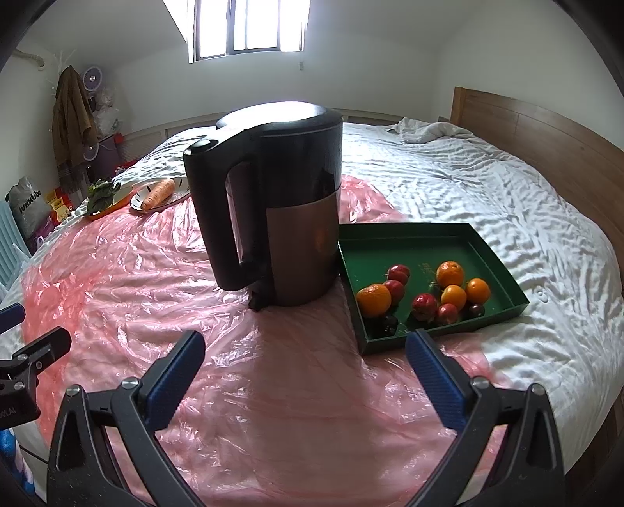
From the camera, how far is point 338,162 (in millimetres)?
229

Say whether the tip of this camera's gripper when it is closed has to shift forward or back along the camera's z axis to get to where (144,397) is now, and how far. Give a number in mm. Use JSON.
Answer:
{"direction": "back", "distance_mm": 71}

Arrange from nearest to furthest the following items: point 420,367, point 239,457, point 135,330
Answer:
point 420,367, point 239,457, point 135,330

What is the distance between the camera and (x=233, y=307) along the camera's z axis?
0.294 meters

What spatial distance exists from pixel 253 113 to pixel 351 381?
28.4 centimetres

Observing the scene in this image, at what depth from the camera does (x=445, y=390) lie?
0.068 meters

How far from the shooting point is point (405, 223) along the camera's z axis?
41.0cm

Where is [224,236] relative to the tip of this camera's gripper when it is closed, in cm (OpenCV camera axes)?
(-6.8, -5.7, 5.9)

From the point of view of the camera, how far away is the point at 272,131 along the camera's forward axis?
0.171 m

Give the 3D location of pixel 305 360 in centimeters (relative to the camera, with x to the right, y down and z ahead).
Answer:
(0.0, 10.2, 23.2)

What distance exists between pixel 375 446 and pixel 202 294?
0.902 ft

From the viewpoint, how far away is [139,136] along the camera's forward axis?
163.8 cm

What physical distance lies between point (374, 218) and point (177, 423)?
0.448 meters

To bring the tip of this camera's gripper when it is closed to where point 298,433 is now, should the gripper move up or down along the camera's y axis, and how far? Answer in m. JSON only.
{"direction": "down", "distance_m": 0.108}

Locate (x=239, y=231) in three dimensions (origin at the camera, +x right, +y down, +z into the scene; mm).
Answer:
(-73, -33, 257)

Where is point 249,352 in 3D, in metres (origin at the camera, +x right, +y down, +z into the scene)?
(-0.060, 0.096, 0.237)

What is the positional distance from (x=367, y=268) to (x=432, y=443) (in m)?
0.264

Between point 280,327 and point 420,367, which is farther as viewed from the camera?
point 280,327

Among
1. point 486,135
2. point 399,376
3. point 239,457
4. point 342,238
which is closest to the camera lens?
point 239,457

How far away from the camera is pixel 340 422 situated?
0.173 meters

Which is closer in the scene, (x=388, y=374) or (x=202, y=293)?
(x=388, y=374)

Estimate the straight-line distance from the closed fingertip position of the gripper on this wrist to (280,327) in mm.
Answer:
154

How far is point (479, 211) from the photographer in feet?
1.623

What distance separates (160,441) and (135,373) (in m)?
0.085

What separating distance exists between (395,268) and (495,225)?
37.1cm

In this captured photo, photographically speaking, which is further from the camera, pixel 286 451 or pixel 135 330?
pixel 135 330

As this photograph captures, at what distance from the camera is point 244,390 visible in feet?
0.649
